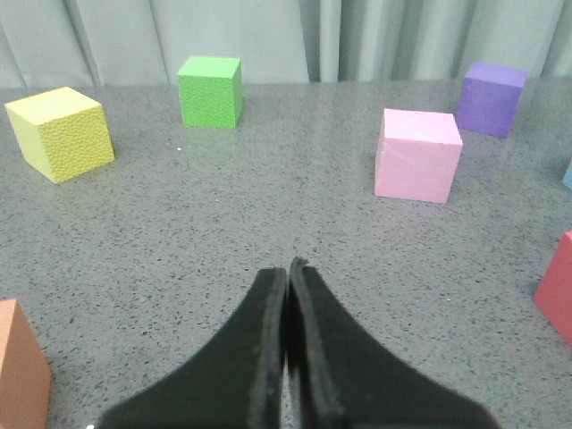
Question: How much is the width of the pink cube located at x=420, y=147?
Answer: Something like 2.5 in.

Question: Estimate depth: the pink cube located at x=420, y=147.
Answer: 14.3 in or so.

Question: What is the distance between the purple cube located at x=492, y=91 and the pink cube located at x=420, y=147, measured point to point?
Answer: About 6.9 in.

